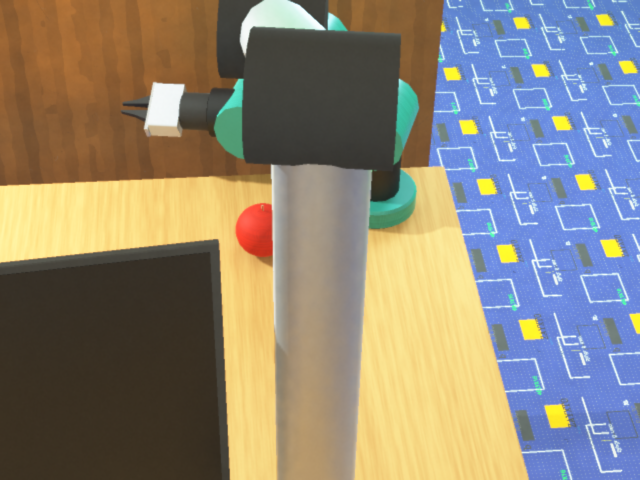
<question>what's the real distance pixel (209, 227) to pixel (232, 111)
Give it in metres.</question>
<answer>About 0.2 metres.</answer>
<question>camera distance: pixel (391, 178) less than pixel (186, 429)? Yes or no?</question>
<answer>No</answer>
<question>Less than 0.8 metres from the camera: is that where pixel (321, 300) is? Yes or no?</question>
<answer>No</answer>
